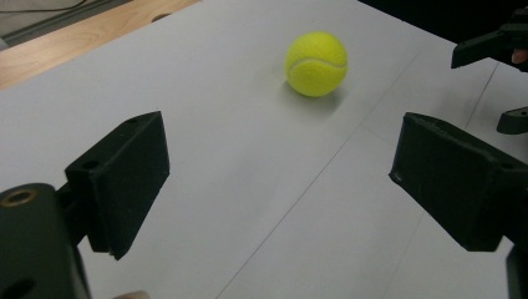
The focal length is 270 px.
the tennis ball measured width (centimeters) = 6.2
the tennis ball depth from viewpoint (centimeters) = 25.9
